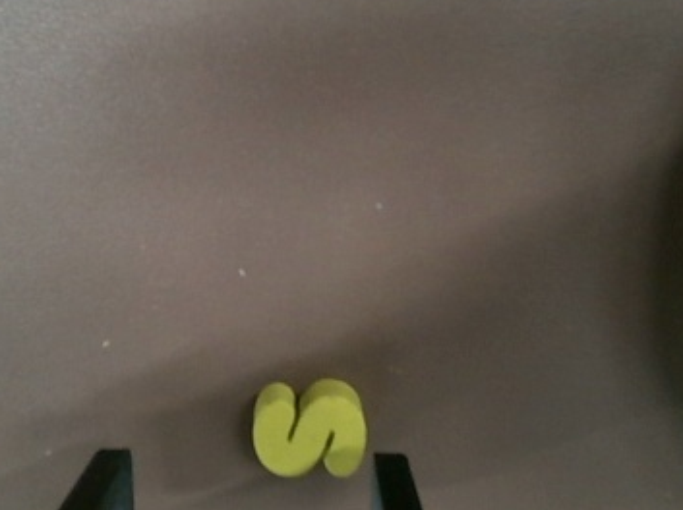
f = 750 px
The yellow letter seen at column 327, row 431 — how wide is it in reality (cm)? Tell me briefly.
The yellow letter seen at column 327, row 431 is roughly 2.4 cm across.
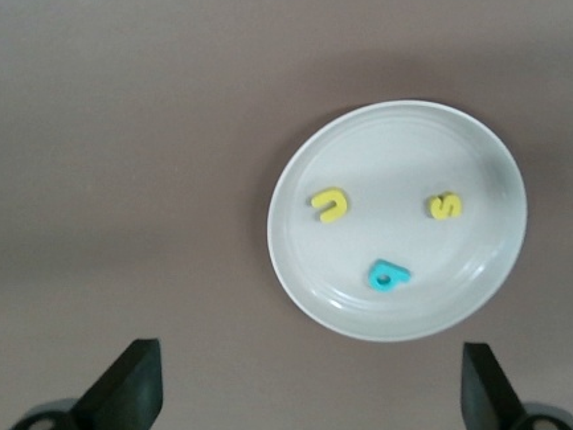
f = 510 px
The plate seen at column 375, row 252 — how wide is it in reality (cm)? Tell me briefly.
The plate seen at column 375, row 252 is roughly 19.8 cm across.
